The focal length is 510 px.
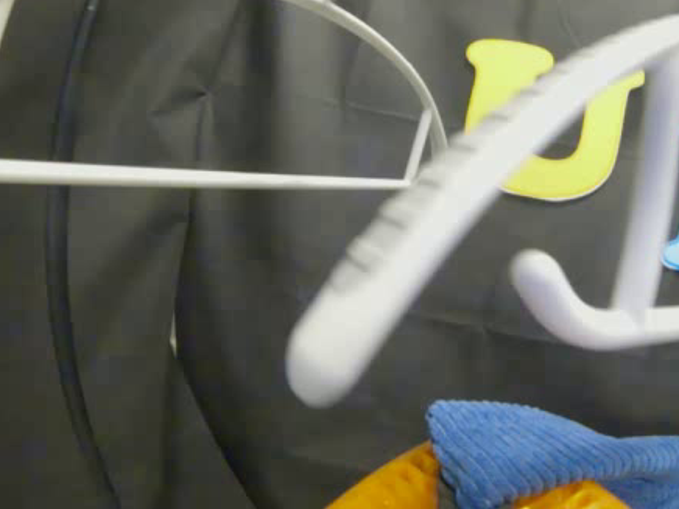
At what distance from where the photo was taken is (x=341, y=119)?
902mm

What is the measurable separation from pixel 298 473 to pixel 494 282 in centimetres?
59.5

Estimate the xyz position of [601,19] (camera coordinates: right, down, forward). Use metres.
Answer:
(0.488, -0.512, 0.750)

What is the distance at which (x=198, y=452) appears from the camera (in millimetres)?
977

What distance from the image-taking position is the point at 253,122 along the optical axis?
0.909m

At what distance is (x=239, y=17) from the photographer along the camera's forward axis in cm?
91.2

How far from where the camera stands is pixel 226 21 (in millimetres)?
912

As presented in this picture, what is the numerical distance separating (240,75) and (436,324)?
2.132ft

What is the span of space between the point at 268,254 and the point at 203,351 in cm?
27.3

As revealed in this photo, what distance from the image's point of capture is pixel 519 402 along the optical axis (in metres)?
0.782

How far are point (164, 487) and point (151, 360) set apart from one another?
33.1cm

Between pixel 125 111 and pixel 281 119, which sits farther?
pixel 281 119

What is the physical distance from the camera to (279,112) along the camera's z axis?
2.930 ft

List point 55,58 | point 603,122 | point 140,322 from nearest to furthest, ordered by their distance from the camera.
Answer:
point 55,58, point 603,122, point 140,322

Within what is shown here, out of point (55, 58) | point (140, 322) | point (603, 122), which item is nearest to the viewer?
point (55, 58)

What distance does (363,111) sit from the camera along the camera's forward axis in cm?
89.6

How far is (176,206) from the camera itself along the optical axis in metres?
0.914

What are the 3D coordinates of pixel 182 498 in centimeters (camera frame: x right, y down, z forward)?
(-38.2, 61.5, 93.6)

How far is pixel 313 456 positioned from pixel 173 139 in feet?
2.381

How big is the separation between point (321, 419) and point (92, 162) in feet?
2.116

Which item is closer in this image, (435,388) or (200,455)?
(435,388)

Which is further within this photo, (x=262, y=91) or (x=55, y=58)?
(x=262, y=91)

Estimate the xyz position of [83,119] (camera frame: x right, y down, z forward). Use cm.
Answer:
(-44.4, -22.6, 72.5)
